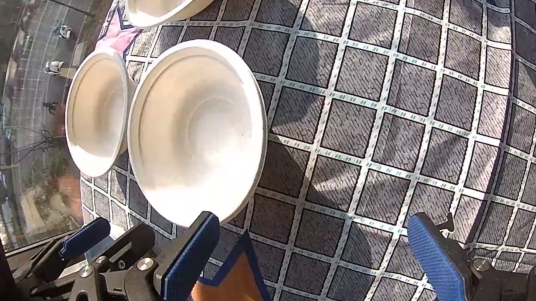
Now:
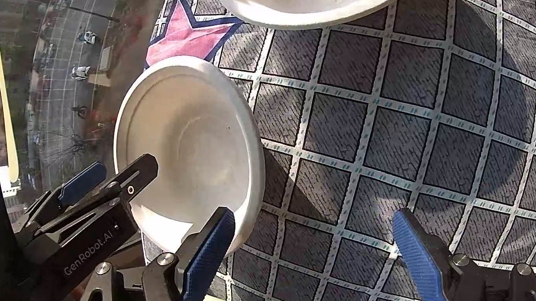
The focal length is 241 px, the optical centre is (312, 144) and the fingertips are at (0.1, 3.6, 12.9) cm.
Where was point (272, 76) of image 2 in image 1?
[154, 58]
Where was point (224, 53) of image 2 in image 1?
[134, 45]
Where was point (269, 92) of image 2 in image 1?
[152, 69]
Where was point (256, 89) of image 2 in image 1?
[145, 67]
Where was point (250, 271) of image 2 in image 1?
[137, 199]
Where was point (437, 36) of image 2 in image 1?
[245, 18]
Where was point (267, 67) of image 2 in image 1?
[153, 53]
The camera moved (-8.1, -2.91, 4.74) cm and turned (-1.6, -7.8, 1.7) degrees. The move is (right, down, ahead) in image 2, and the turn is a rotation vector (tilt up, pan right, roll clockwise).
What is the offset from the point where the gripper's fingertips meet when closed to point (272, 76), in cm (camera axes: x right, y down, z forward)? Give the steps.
Same point in image 1: (154, 58)
Lens distortion: too large to triangulate
Estimated depth ≈ 15.7 cm
Right of the camera ≈ -2.7 cm
Down from the camera ≈ -4.6 cm
Offset = (right, down, depth) − fingertips = (-2.7, -4.6, 15.7) − (0.1, 3.6, 12.9) = (-2.8, -8.2, 2.8) cm
If I closed now, would that point be between the fingertips? no
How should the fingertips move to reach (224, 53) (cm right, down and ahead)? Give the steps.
Same point in image 1: (134, 45)
Lens distortion: too large to triangulate
Estimated depth ≈ 16.5 cm
Right of the camera ≈ -6.7 cm
Down from the camera ≈ -7.0 cm
Offset = (right, down, depth) − fingertips = (-6.7, -7.0, 16.5) − (0.1, 3.6, 12.9) = (-6.8, -10.6, 3.6) cm
If I closed now, would that point be between the fingertips? no
